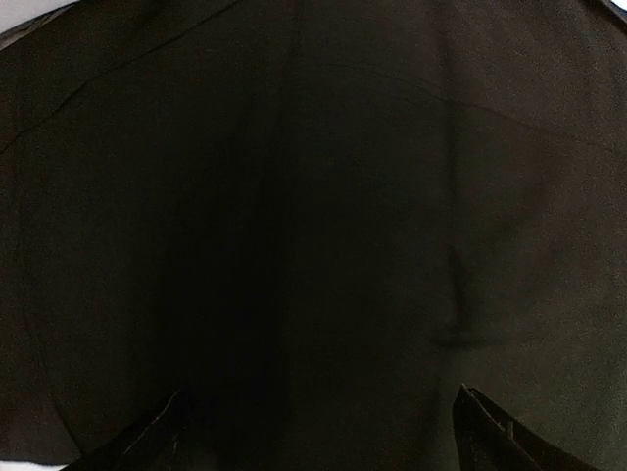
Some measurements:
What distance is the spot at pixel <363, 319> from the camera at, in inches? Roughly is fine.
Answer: 4in.
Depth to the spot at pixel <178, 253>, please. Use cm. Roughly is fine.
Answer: 10cm.
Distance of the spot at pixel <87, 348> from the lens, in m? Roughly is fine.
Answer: 0.09m.
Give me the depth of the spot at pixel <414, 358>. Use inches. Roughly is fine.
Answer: 4in.
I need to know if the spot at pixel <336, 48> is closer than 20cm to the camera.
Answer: Yes.
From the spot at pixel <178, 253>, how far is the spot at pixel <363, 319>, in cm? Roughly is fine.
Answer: 6cm.
